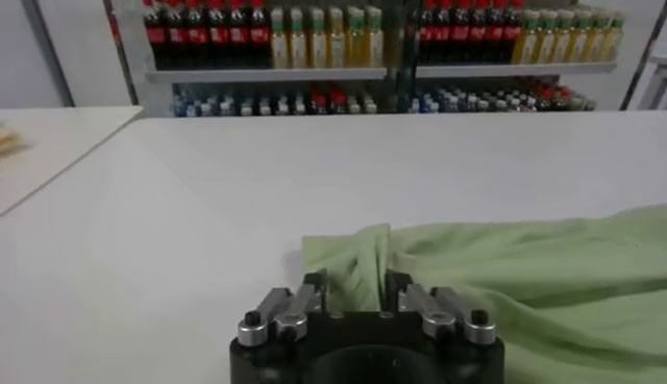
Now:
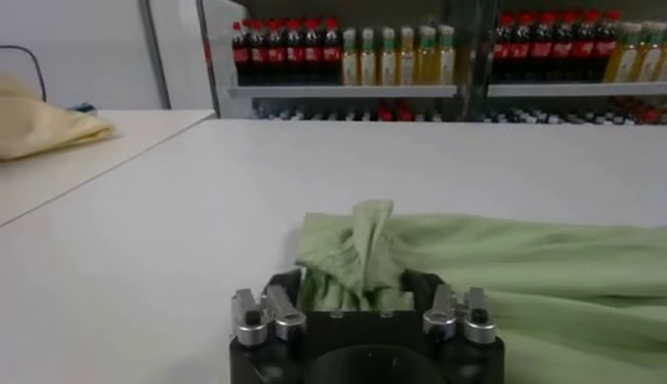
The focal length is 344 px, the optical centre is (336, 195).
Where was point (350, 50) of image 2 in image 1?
[279, 31]
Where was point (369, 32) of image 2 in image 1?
[297, 13]
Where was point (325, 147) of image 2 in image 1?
[280, 148]
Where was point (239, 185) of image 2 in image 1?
[200, 200]
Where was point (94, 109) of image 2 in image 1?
out of view
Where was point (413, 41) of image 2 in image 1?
[342, 22]
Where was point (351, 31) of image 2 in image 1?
[279, 11]
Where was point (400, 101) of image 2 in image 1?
[332, 83]
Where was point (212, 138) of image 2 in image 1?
[150, 142]
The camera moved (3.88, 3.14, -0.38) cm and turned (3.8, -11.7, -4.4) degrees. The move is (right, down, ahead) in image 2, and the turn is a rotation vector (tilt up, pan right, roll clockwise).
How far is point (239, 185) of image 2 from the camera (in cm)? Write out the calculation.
Match in image 1: (200, 200)
Lens distortion: small
Without the rotation = (200, 200) rotated by (-3.8, 11.7, 4.4) degrees = (275, 215)
Disparity in x = 275 - 239 = 36 px
Pixels from centre = 275 - 336 = -61 px
Depth = (focal length × move right - pixels from centre × move ahead) / disparity = (344 × 3.88 - (-61) × (-0.38)) / 36 = (1334.72 - 23.18) / 36 = 1311.54 / 36 = 36.4 cm
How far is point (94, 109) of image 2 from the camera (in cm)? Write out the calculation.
Match in image 1: out of view, so can't triangulate
Depth ≈ 63.9 cm
